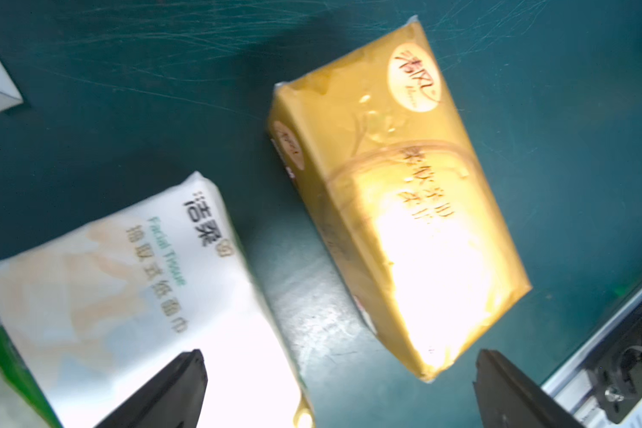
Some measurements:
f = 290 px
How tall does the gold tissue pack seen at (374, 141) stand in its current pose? It stands 2.7 in high.
